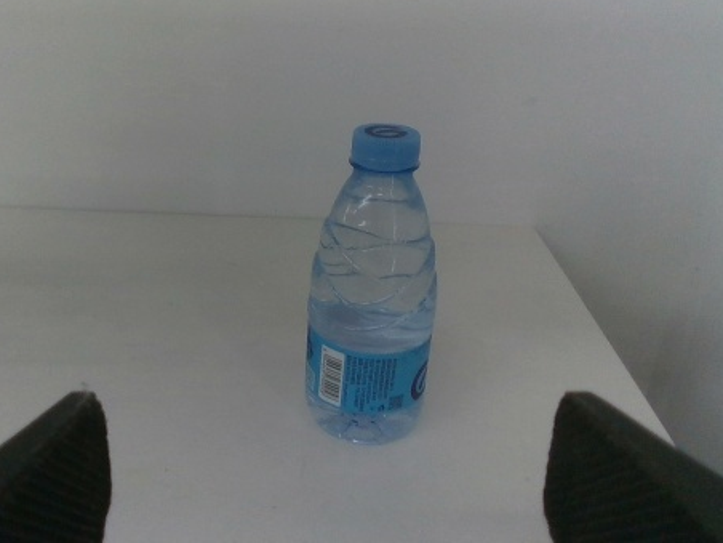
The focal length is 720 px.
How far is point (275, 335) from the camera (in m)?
0.474
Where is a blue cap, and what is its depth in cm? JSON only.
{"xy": [384, 143], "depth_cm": 32.6}
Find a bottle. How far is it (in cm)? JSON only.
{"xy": [375, 271], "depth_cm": 34.5}
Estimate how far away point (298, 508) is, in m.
0.340
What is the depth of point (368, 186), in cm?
33.8
